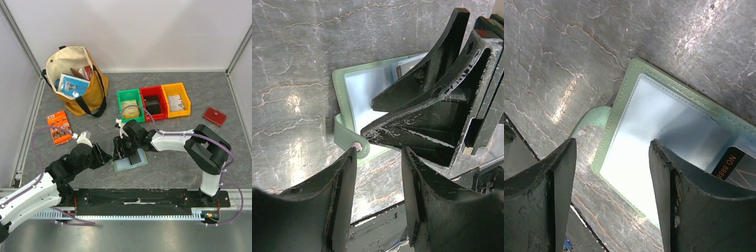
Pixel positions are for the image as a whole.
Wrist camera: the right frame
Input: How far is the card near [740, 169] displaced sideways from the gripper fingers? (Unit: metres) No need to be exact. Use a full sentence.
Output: To be in line with the card near [740, 169], the fingertips should slide 0.07 metres to the right.
